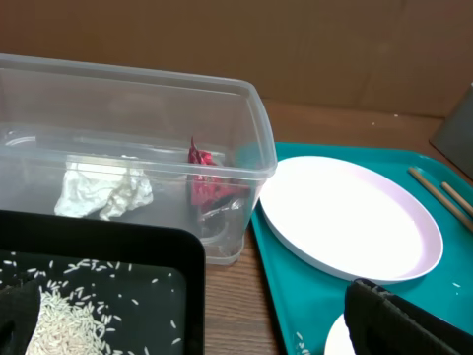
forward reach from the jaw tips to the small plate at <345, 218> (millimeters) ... 227
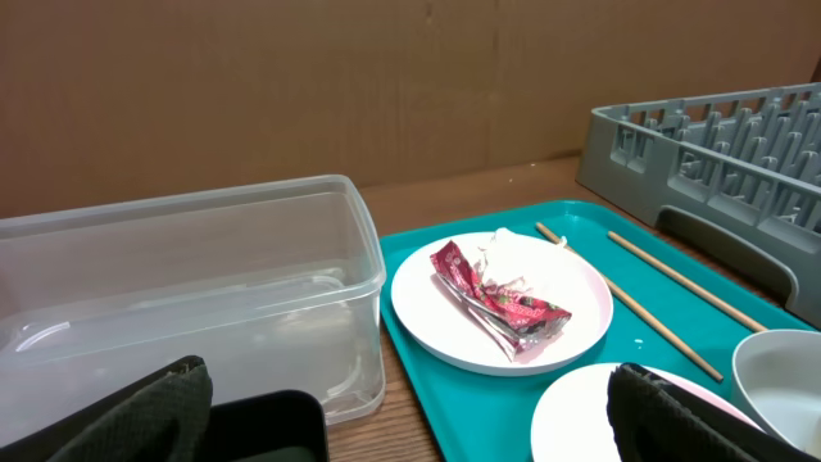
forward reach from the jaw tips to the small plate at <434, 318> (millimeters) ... 215
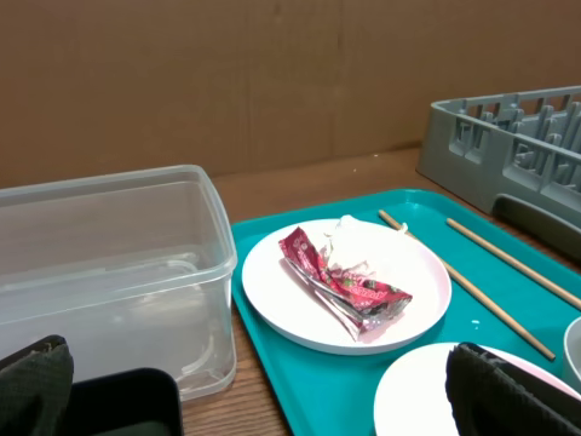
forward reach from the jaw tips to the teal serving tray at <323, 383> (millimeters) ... 133
